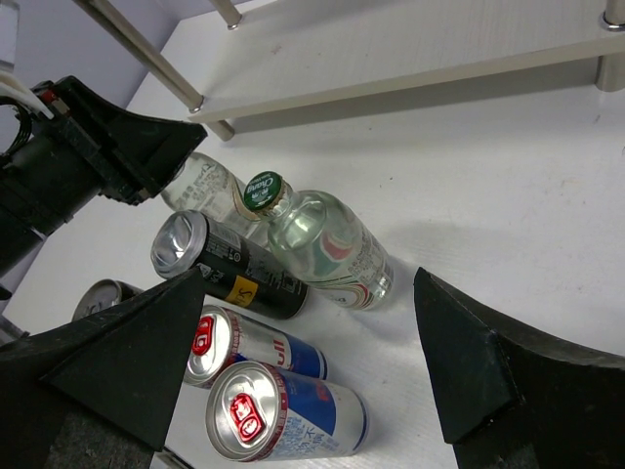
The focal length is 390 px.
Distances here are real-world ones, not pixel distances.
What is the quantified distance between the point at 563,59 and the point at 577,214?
12.4 cm

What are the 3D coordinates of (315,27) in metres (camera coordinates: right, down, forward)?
(-0.005, -0.250, 0.465)

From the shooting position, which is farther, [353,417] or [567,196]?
[567,196]

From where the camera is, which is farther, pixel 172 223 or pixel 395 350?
pixel 395 350

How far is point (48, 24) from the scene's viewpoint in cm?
67.7

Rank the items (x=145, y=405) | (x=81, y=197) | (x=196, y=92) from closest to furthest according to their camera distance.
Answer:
(x=145, y=405) < (x=81, y=197) < (x=196, y=92)

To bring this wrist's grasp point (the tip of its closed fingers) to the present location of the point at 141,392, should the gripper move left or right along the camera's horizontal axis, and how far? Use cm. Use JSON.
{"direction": "left", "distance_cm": 4.2}

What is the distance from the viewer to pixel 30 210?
0.814 feet

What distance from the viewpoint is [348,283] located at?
0.281 m

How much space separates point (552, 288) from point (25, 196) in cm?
37.0

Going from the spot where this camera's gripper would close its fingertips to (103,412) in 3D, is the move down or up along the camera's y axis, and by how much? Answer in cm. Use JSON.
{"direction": "down", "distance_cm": 2.1}

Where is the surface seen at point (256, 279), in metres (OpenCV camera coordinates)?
(-0.053, 0.039, 0.318)

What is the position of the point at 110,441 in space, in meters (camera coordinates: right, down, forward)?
(-0.048, 0.048, 0.086)

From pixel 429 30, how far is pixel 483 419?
0.377 m

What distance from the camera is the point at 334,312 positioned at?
1.182 ft

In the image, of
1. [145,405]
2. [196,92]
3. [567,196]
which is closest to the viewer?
[145,405]

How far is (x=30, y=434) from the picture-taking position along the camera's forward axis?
6.5cm

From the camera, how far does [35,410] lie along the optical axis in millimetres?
64

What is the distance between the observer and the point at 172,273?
0.896 ft

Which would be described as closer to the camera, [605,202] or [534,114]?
[605,202]

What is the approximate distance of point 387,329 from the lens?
0.329 m

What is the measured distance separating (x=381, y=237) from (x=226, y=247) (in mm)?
153

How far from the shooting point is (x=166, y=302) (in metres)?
0.116

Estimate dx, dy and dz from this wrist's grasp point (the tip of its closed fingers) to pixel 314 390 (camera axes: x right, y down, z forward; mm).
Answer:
(2, 82, 95)

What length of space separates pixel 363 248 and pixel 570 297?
154 millimetres

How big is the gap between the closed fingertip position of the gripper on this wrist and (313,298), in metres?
0.232

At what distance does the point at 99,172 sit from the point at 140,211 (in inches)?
13.80
